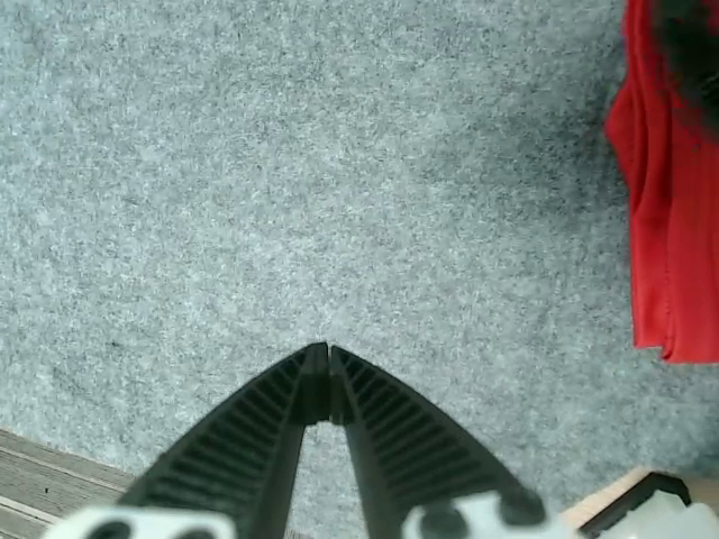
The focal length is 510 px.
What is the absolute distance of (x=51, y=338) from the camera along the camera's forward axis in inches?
11.66

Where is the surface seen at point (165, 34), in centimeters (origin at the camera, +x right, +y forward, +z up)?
(-9.3, 24.6, 11.4)

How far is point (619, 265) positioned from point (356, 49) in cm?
14.8

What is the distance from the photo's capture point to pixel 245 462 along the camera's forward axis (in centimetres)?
9.0

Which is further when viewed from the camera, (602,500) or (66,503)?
(66,503)

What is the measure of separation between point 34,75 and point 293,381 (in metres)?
0.25

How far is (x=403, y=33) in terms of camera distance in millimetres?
221

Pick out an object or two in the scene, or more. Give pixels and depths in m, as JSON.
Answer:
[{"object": "red shirt", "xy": [663, 225], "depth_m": 0.197}]

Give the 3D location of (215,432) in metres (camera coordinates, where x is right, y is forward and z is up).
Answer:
(-0.027, 0.096, -0.031)

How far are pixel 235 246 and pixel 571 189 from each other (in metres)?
0.16

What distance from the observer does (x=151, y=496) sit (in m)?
0.08

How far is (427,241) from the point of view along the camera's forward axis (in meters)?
0.23

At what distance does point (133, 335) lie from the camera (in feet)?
0.93

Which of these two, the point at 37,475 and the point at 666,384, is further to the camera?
the point at 37,475

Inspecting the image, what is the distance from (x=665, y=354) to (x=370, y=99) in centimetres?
16.5

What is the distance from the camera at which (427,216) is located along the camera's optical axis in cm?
23.3

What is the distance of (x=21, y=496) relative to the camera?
1269mm

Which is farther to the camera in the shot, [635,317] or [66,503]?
[66,503]
